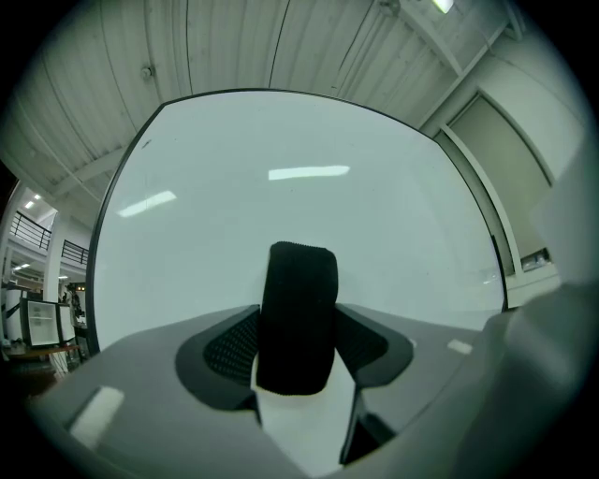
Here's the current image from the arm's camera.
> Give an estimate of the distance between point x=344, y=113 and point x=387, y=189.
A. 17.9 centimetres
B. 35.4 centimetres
A. 17.9 centimetres
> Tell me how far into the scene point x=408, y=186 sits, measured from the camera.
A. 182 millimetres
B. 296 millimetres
A. 182 millimetres
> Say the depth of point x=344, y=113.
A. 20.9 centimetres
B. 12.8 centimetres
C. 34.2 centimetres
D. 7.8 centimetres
A. 20.9 centimetres
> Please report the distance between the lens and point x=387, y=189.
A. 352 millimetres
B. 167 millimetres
B. 167 millimetres
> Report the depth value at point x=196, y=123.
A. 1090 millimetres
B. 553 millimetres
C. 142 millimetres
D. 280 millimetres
C. 142 millimetres
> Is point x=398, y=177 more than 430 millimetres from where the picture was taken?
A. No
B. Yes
A. No
